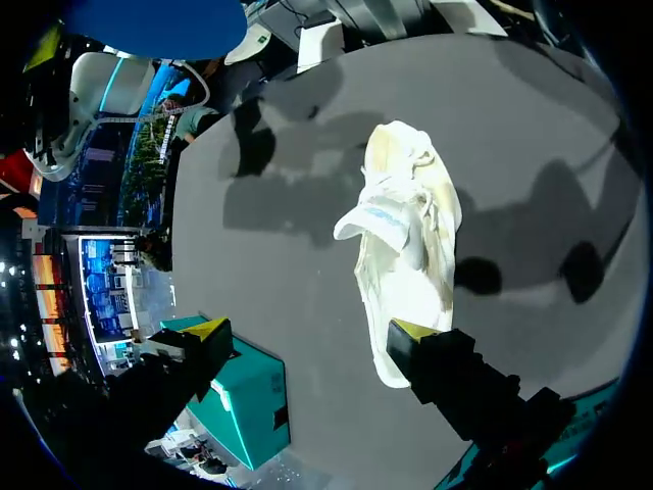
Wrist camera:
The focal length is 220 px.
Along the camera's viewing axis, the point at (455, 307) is twenty-two centimetres out.
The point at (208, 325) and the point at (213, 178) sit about fifty-four centimetres from each other.
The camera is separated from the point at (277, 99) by thirty-nine centimetres.
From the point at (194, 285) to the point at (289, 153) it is fifty-one centimetres.
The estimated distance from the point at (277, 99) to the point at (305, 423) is seventy-two centimetres.
